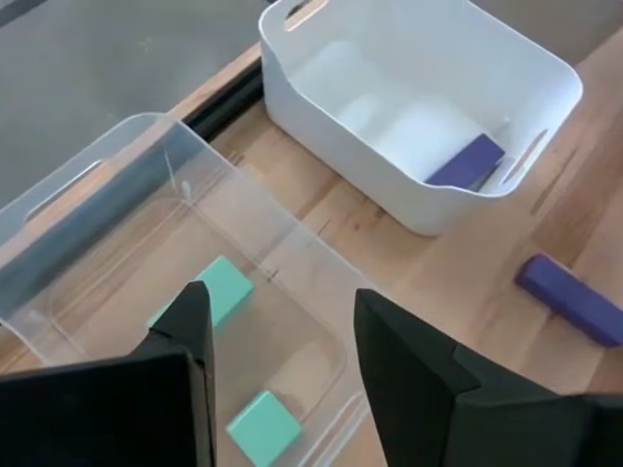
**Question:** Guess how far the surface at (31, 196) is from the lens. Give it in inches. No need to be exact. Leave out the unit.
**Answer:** 8

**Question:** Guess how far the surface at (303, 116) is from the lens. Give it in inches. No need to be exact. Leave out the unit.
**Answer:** 12

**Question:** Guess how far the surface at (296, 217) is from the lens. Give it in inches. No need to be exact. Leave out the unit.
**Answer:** 12

